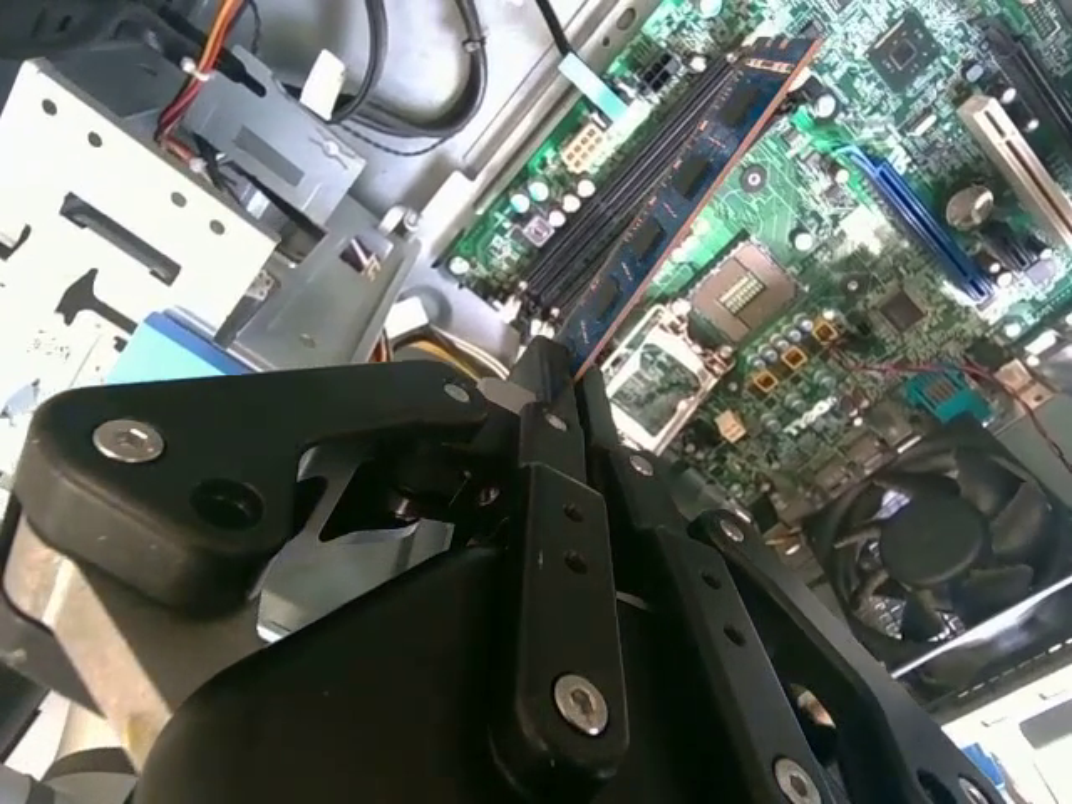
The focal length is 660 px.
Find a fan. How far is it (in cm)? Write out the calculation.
Location: (950, 535)
Edge pixels: (836, 595), (1037, 482)
Size in pixels = √((1037 - 836)² + (595 - 482)²) = 231 px
Real size ≈ 9.1 cm
Depth = focal length × real size / size in pixels = 660 × 9.1 / 231 = 26.0 cm
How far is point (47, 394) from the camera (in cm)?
18.3
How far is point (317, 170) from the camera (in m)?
0.249
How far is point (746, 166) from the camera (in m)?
0.289
